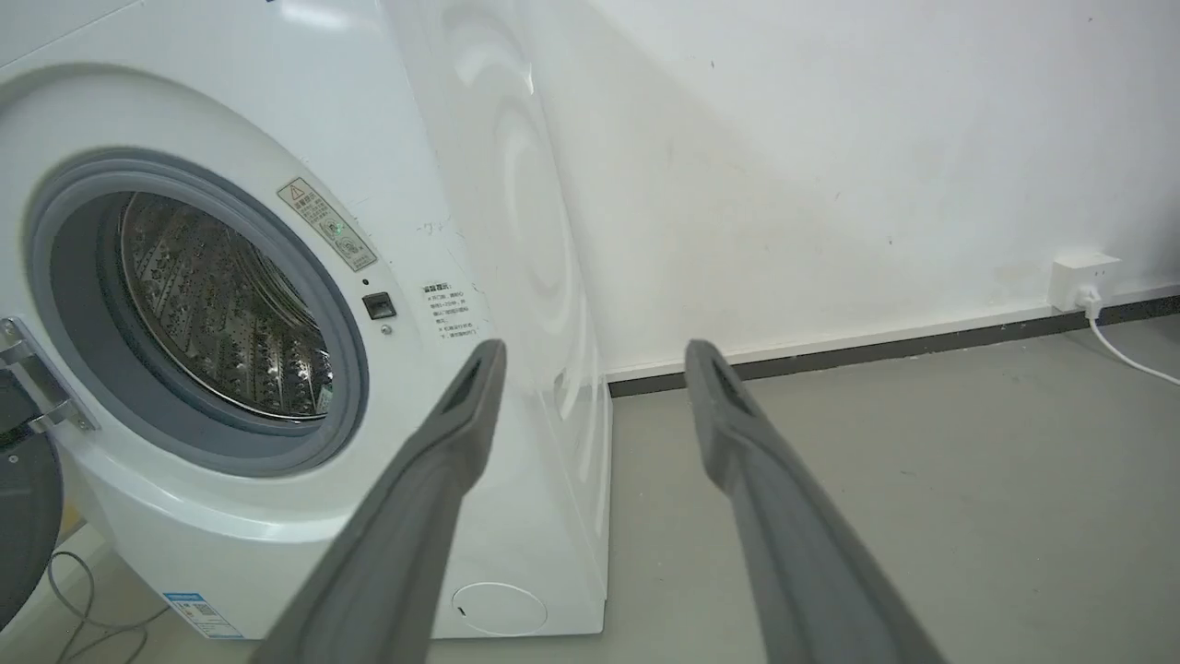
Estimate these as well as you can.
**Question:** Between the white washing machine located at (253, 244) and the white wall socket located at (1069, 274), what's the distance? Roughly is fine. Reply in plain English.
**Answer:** About 48 inches, straight-line.

